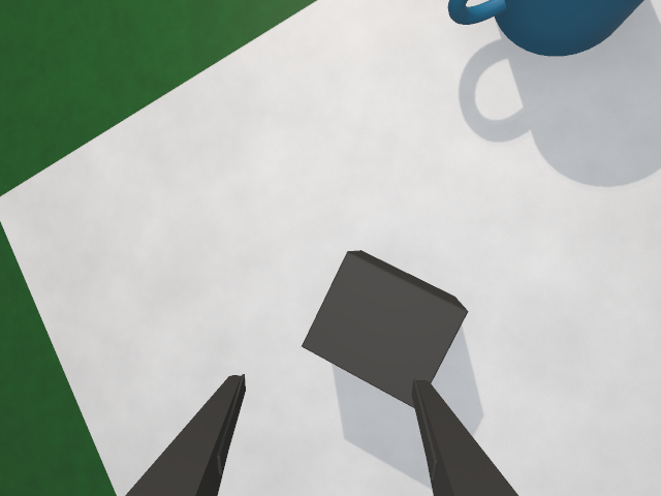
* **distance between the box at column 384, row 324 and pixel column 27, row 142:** 1621 mm
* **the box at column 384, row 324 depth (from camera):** 230 mm
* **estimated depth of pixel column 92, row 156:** 341 mm
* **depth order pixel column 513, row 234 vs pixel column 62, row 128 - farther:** pixel column 62, row 128
